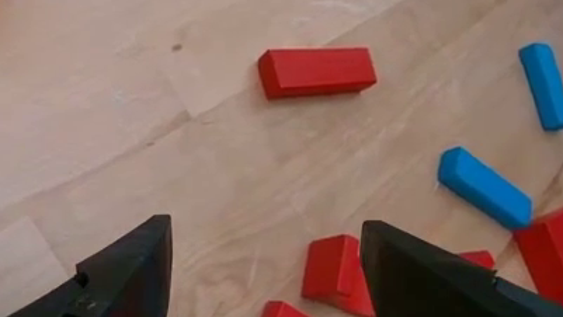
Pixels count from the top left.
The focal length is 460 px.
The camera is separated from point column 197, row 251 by 217 mm.
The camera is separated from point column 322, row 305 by 246 mm.
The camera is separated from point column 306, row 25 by 300 mm.
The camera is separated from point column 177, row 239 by 213 mm.
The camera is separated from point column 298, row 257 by 247 mm.
